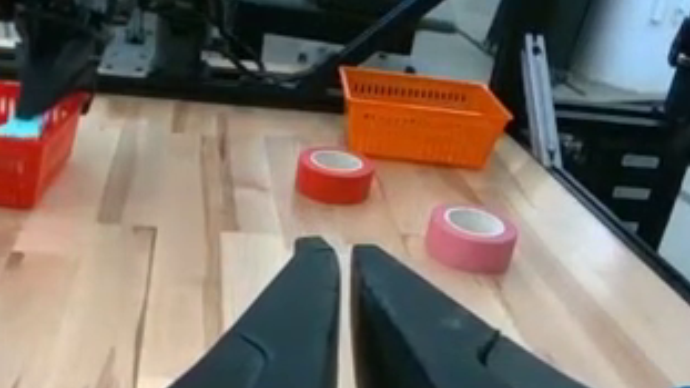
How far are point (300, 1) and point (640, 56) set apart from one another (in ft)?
10.58

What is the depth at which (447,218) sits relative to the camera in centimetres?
54.0

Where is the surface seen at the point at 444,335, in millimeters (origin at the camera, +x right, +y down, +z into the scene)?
(10, 15, 77)

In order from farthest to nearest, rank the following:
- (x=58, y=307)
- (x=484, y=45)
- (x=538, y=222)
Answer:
1. (x=484, y=45)
2. (x=538, y=222)
3. (x=58, y=307)

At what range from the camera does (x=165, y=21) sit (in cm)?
73.7

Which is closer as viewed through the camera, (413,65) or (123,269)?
(123,269)

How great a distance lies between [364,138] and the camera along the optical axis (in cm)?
69.1

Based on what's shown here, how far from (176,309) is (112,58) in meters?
0.44

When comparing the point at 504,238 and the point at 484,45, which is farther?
the point at 484,45

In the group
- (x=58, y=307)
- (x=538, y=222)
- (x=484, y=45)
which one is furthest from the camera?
(x=484, y=45)

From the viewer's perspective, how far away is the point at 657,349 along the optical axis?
48.4cm

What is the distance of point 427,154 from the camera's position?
70.2 centimetres

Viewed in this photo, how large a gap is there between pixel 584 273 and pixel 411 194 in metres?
0.15

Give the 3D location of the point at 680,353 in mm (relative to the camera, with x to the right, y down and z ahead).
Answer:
(211, 101, 483)

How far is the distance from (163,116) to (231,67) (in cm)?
14.8

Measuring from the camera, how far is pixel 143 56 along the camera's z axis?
0.79m

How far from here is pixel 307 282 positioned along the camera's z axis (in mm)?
92

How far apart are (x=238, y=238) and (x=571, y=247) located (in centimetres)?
26.5

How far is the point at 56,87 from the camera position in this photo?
0.48 metres

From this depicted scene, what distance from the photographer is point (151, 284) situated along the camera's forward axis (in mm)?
449

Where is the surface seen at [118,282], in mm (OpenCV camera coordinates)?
(-142, 55, 443)

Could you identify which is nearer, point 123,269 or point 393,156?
point 123,269

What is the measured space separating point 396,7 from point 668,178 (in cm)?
45.3
